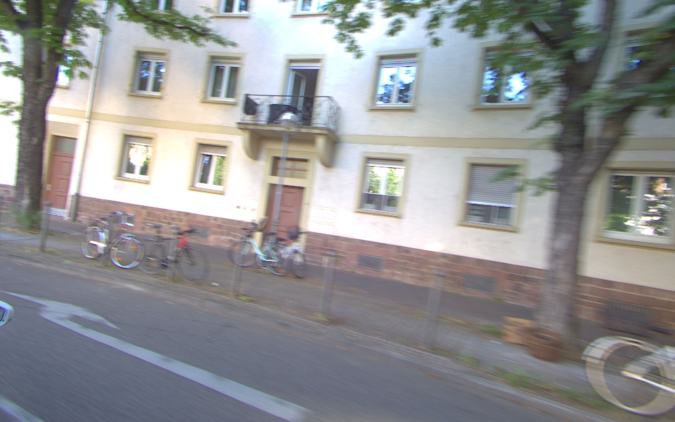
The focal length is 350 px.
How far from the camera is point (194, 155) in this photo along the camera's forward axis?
12317 mm

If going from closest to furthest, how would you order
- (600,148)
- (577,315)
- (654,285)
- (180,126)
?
(600,148), (577,315), (654,285), (180,126)

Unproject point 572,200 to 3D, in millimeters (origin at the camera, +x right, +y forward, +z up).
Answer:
(3508, 5211, 287)

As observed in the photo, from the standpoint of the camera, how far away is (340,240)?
418 inches

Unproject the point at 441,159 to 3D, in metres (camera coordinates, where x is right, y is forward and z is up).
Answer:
(2.82, 9.60, 1.62)

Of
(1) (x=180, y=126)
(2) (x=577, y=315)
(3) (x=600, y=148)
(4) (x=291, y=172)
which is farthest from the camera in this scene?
(1) (x=180, y=126)

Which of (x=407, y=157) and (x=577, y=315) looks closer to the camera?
(x=577, y=315)

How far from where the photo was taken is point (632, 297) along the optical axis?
290 inches

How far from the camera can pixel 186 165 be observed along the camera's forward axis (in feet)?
40.6

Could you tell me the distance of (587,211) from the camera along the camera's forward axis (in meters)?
5.17

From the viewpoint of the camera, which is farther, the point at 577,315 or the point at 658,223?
the point at 658,223

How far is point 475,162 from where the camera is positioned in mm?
9202

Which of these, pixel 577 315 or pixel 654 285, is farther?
pixel 654 285

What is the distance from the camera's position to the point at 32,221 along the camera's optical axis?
924cm

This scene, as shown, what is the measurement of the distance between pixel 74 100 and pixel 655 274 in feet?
60.4

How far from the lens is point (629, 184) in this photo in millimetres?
8090

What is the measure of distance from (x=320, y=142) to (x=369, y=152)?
1.49 meters

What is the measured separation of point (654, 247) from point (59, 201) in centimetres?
1891

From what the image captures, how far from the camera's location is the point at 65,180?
13775 millimetres

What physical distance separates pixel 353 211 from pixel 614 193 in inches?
257

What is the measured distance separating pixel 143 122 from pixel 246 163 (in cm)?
443

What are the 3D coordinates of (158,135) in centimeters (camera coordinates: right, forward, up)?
(-658, 1263, 296)

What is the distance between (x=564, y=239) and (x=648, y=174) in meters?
4.29
